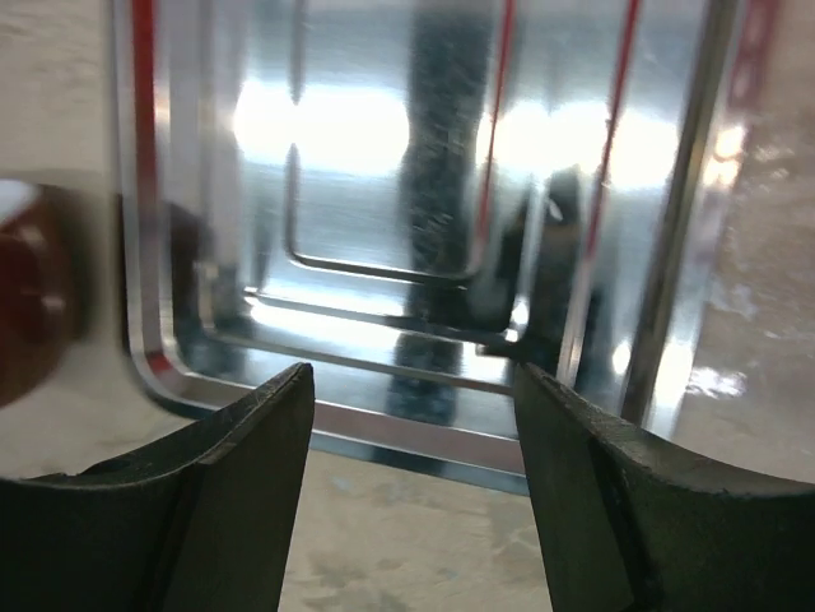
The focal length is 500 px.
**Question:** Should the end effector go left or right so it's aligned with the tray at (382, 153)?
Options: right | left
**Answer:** left

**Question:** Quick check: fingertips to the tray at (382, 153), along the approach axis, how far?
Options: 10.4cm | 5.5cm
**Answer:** 10.4cm

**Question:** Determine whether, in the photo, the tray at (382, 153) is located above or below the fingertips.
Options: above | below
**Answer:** above

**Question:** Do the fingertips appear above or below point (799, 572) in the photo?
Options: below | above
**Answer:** above

